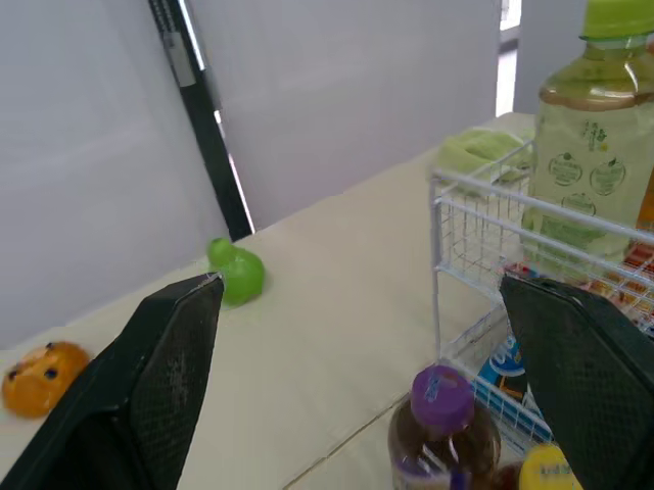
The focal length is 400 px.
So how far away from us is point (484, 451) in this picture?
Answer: 20.0 cm
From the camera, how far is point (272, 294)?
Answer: 53.1 cm
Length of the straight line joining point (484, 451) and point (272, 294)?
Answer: 36.7 cm
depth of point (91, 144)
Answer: 61.6 cm
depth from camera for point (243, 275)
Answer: 50.5 cm
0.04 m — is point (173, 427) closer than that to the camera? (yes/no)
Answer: No
